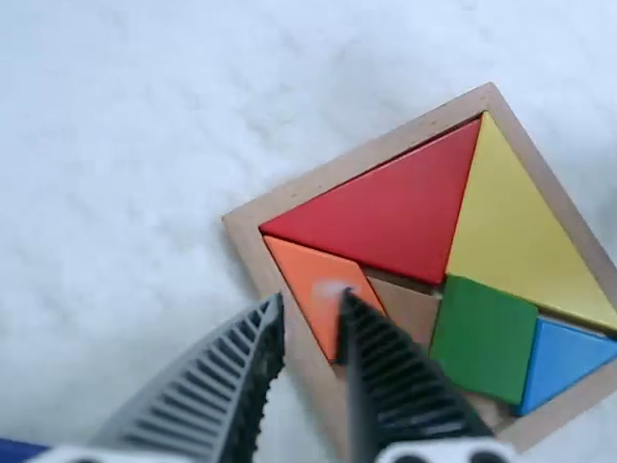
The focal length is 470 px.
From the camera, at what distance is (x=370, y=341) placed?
0.113 m

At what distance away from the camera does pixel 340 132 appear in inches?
7.29

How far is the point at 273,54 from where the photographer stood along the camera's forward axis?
7.51 inches

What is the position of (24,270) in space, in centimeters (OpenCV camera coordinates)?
(-10.0, 1.4, 16.7)

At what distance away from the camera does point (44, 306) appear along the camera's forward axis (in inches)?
6.49

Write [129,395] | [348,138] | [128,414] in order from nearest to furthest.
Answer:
[128,414]
[129,395]
[348,138]

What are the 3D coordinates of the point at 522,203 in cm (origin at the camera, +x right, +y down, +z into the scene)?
(7.9, -1.0, 17.3)

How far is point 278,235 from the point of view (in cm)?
16.8

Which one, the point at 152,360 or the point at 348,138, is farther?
the point at 348,138

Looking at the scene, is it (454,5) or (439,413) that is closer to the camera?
(439,413)

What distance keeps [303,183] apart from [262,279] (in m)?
0.039

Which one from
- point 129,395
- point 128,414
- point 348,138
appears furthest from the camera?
point 348,138

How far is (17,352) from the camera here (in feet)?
0.529

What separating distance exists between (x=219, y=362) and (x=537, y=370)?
0.116m

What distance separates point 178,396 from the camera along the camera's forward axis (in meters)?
0.089

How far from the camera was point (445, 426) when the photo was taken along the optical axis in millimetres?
83

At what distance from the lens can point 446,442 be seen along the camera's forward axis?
7.7 cm

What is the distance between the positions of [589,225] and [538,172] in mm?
30

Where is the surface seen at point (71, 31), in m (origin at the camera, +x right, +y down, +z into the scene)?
(-0.095, -0.080, 0.189)

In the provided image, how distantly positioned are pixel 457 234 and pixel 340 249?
4.3 centimetres

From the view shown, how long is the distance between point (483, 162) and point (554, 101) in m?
0.047

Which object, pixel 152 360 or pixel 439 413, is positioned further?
pixel 152 360

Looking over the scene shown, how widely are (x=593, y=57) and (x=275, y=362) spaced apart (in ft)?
0.607
